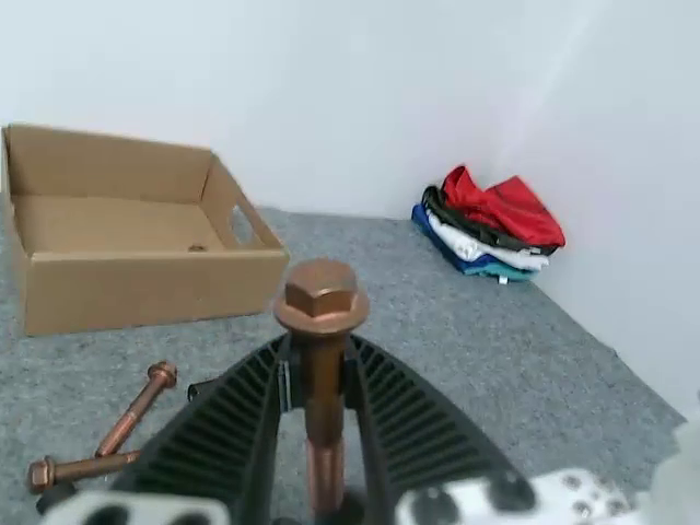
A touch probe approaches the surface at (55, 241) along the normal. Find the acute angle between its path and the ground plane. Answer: 88°.
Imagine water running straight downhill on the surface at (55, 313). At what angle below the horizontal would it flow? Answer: 90°.
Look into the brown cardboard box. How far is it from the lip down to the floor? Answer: 65 millimeters.
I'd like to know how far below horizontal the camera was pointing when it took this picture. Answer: 29°.
